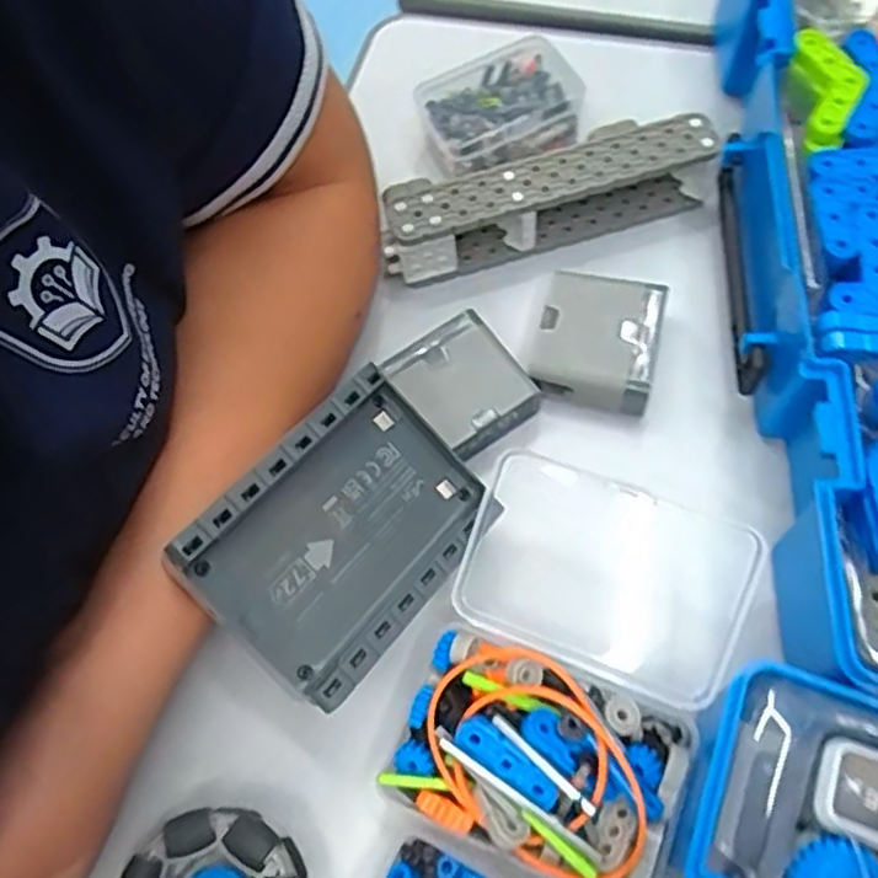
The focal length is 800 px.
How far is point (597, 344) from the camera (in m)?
0.333
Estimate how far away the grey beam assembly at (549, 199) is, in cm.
37.4
